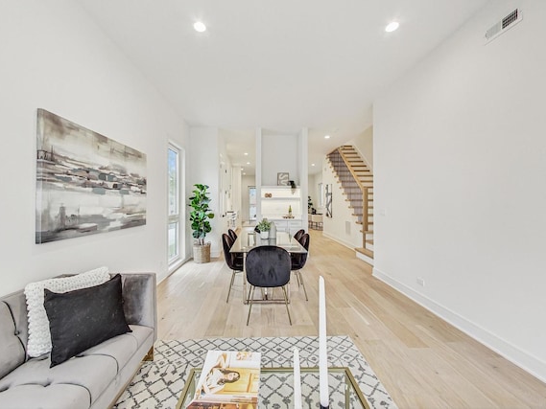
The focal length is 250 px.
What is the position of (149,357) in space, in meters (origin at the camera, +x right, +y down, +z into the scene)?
(-1.04, 1.29, 2.02)

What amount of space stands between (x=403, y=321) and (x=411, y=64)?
3.19 meters

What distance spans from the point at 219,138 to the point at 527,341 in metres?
5.77

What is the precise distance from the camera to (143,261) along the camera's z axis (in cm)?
335

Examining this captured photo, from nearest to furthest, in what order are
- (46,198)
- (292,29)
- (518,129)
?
(46,198) < (518,129) < (292,29)

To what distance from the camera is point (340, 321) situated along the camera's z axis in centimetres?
278

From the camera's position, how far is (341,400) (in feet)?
5.44

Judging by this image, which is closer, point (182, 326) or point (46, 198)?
point (46, 198)

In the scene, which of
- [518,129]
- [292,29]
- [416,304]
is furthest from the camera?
[416,304]

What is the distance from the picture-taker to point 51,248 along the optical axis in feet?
5.96

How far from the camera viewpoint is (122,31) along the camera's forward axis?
2.49 m

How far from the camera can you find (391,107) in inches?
154

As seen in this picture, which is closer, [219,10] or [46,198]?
[46,198]

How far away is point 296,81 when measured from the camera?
12.0 feet

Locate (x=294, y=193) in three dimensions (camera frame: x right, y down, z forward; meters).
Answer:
(0.52, -0.28, 6.45)

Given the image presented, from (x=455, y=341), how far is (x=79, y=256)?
11.6 feet

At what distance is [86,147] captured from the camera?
7.02ft

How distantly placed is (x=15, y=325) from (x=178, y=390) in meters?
1.09

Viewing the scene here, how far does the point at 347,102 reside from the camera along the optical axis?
4502 mm

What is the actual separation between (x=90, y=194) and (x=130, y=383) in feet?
5.23

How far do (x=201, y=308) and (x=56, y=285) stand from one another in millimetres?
1761

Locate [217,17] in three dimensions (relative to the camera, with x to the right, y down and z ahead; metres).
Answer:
(-0.55, -1.82, 2.37)

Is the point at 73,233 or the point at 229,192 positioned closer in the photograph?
the point at 73,233
